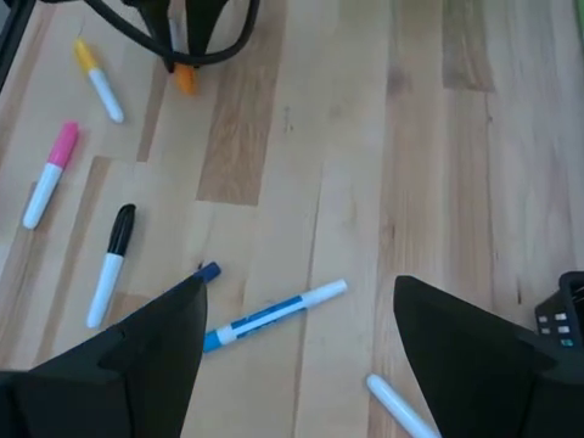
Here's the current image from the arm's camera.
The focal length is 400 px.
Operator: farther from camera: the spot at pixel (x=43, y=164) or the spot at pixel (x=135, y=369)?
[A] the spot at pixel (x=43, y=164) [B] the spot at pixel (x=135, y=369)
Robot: [A]
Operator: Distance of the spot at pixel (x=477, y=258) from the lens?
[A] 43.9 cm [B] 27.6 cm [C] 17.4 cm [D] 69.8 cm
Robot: [B]
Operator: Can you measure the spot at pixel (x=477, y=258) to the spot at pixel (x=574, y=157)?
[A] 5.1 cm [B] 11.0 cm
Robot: [B]
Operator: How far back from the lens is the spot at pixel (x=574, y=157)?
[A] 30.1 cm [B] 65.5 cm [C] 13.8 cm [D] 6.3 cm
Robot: [A]
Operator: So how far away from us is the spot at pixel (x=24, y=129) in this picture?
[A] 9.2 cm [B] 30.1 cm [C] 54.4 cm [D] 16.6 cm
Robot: [B]
